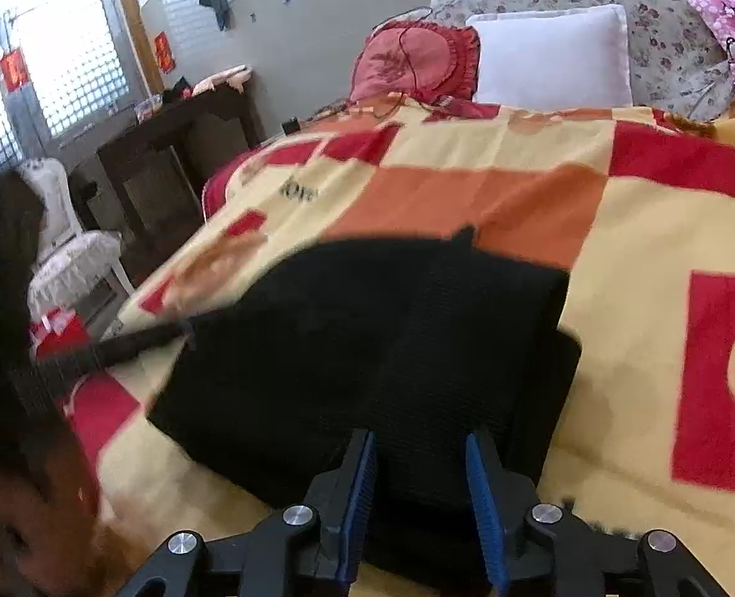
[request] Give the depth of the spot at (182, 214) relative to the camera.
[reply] 234.0 cm
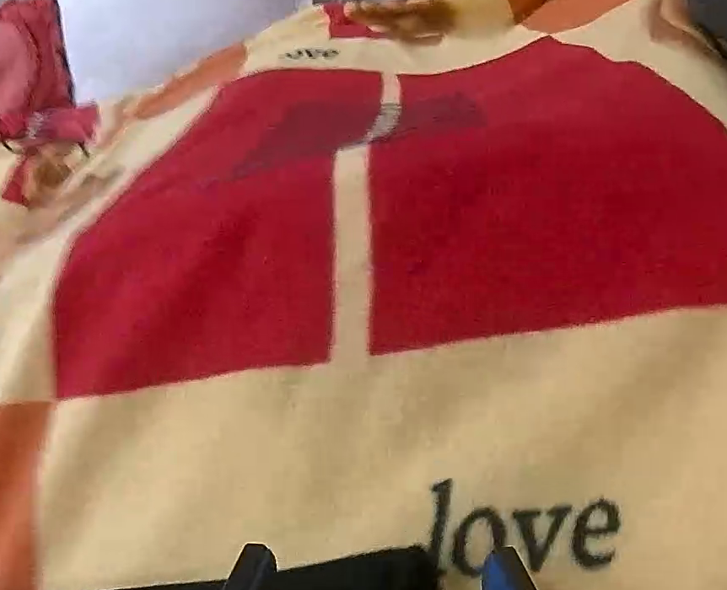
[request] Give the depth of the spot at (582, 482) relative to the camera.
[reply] 12.1 cm
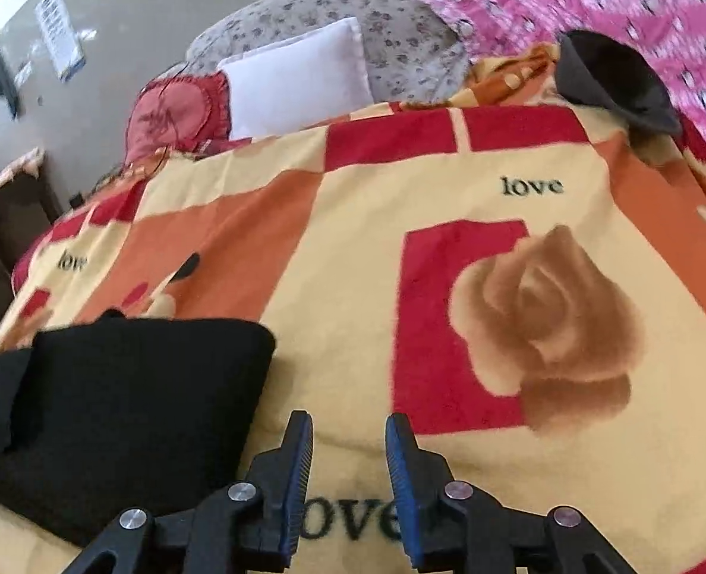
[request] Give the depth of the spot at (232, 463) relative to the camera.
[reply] 13.3 cm
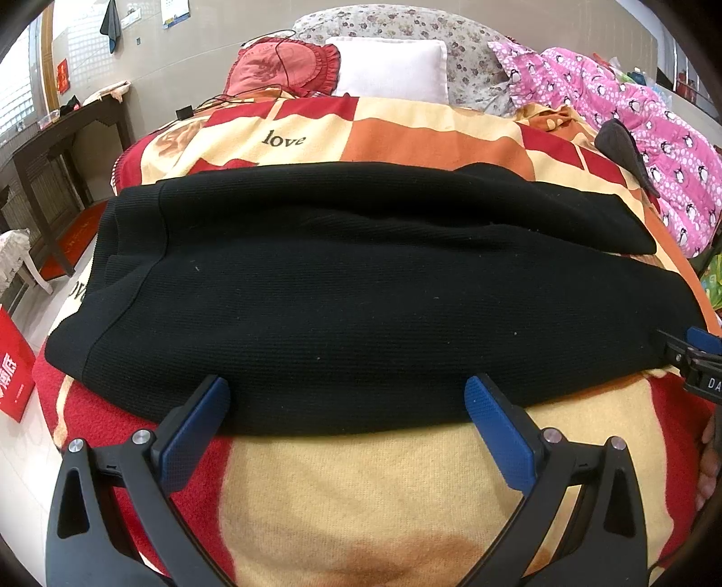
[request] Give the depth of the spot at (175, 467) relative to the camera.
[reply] 5.8 cm
